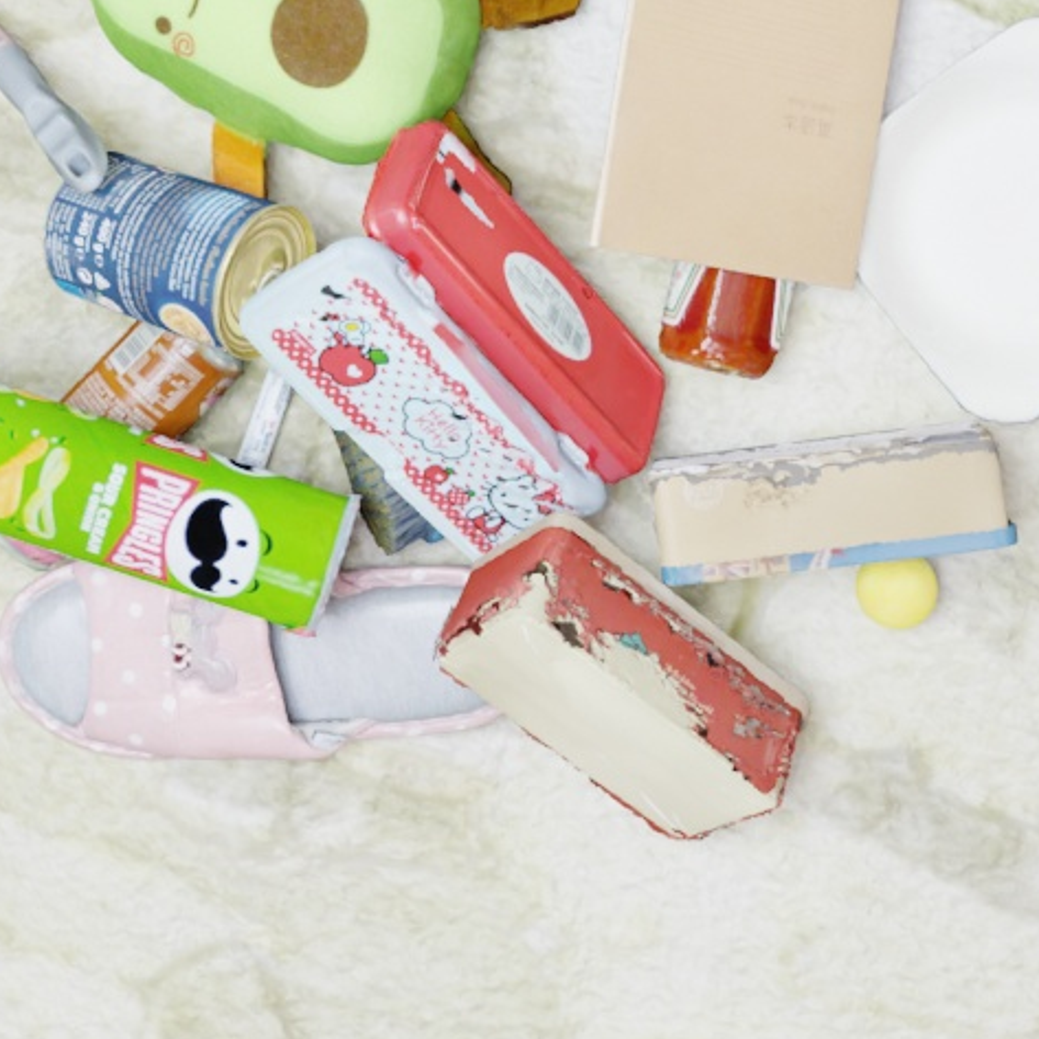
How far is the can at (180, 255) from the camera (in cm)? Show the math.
Endpoints: (61, 184), (281, 273)
Physical size ≈ 11.3 cm
Size in the image = √((281 - 61)² + (273 - 184)²) = 237 px
Focal length ≈ 2020 px
Distance from the camera = focal length × physical size / size in the image = 2020 × 11.3 / 237 = 96.3 cm
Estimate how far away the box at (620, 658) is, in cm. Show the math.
Endpoints: (472, 568), (781, 801)
Physical size ≈ 18.2 cm
Size in the image = √((781 - 472)² + (801 - 568)²) = 387 px
Distance from the camera = focal length × physical size / size in the image = 2020 × 18.2 / 387 = 95.0 cm
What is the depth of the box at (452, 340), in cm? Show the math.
Endpoints: (333, 245), (602, 509)
Physical size ≈ 17.9 cm
Size in the image = √((602 - 333)² + (509 - 245)²) = 377 px
Distance from the camera = focal length × physical size / size in the image = 2020 × 17.9 / 377 = 95.9 cm
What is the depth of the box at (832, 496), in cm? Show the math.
Endpoints: (654, 522), (1002, 480)
Physical size ≈ 16.9 cm
Size in the image = √((1002 - 654)² + (522 - 480)²) = 351 px
Distance from the camera = focal length × physical size / size in the image = 2020 × 16.9 / 351 = 97.3 cm
